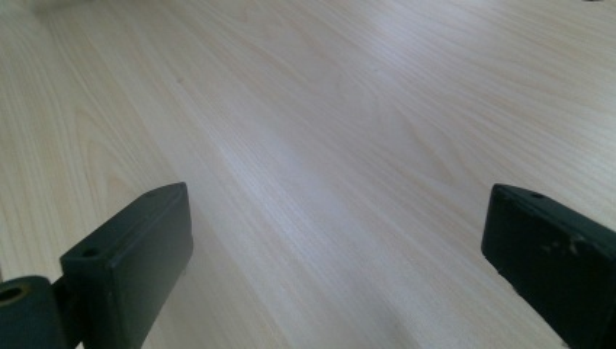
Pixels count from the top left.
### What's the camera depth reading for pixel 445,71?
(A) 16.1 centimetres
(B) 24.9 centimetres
B

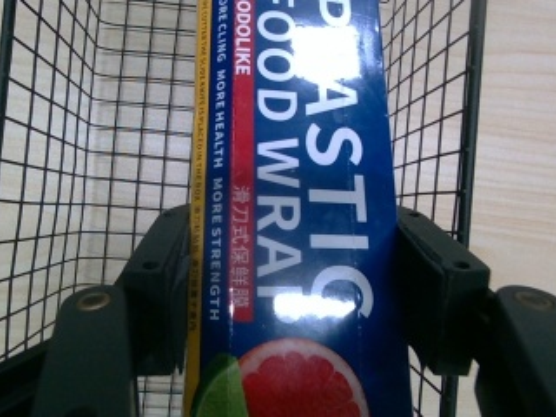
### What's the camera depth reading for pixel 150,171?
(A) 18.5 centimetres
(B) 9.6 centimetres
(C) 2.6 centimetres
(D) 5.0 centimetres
A

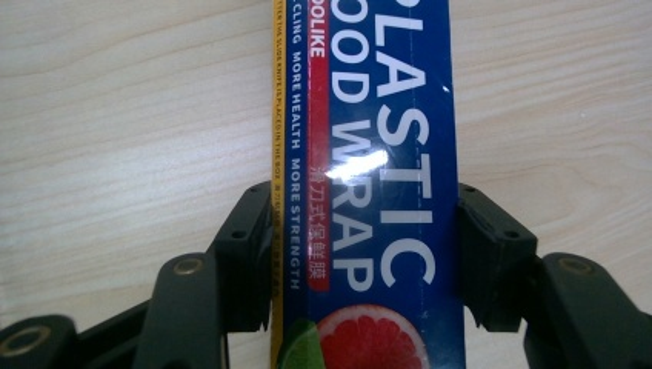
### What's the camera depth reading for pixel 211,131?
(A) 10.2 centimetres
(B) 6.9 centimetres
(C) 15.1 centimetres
C

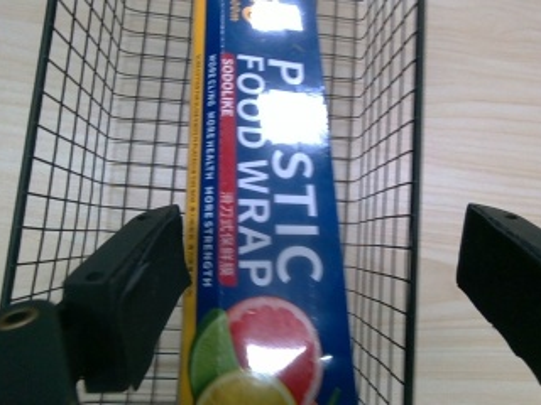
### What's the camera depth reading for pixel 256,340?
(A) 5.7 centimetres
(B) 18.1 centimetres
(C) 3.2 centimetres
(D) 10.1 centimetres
D

